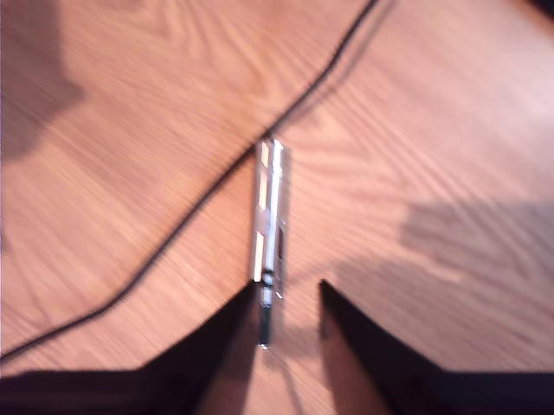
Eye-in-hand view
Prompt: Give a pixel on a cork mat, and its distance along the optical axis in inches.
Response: Not in the image.

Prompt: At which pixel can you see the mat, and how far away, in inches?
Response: No mat in view.

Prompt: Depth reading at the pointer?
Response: 8.3 in.

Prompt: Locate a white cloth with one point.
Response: Not in the image.

